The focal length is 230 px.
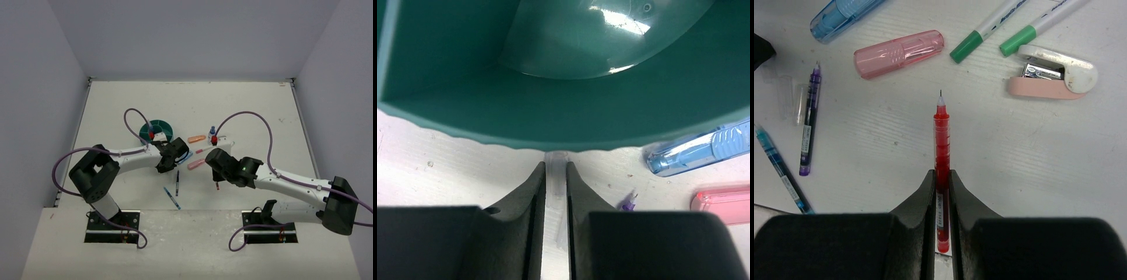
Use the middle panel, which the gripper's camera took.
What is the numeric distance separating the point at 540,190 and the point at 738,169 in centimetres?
13.5

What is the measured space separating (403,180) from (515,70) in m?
0.119

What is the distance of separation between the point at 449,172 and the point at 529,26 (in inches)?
4.29

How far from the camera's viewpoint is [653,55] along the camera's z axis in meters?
0.102

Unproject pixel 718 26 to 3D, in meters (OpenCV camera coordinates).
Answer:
(0.051, -0.039, 0.076)

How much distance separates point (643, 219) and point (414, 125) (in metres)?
0.154

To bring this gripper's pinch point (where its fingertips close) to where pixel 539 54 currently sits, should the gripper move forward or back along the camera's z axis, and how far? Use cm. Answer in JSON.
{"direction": "back", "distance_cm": 3.9}

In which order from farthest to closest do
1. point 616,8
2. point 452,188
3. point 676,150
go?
point 452,188, point 676,150, point 616,8

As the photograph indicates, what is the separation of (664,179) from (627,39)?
97 mm

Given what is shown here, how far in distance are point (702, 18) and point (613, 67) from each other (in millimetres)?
40

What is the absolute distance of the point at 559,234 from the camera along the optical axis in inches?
6.84

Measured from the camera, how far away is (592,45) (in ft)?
0.351

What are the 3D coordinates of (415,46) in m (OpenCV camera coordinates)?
(-0.029, -0.018, 0.043)

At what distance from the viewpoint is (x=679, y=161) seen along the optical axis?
136mm

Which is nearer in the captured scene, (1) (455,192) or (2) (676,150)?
(2) (676,150)

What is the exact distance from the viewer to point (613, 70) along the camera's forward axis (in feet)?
0.358

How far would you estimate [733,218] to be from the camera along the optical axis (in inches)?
5.89

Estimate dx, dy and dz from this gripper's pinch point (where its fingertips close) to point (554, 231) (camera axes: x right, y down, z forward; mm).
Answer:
(-2, 44, 24)

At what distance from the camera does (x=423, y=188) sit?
16.0 cm

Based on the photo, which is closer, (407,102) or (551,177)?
(407,102)

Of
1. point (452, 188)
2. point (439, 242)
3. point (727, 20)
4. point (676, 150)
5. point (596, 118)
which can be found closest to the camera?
point (439, 242)

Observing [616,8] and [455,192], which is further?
[455,192]

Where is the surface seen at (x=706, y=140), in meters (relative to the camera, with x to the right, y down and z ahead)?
(0.081, 0.000, 0.131)

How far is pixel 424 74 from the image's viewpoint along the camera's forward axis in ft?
0.159

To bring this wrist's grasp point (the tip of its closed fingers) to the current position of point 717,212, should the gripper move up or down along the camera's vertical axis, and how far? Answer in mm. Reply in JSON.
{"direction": "down", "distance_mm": 23}

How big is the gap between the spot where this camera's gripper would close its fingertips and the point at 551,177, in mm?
5

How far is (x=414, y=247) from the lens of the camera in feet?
0.103
